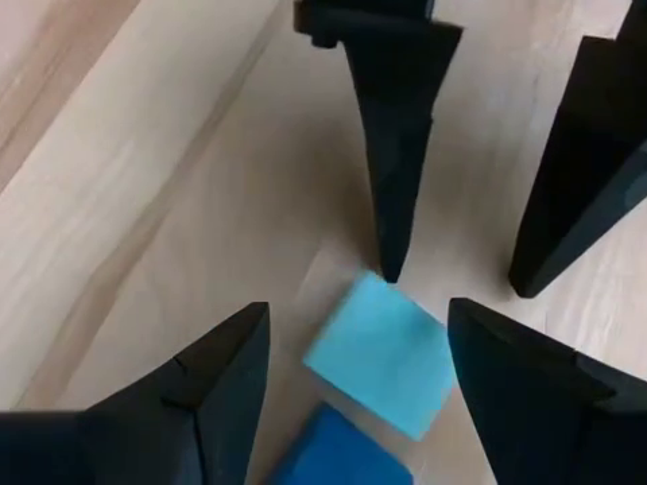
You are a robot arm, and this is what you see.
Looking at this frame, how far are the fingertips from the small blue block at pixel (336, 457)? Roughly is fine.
Around 3 cm, I'd say.
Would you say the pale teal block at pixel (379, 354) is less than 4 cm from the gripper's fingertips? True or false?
true
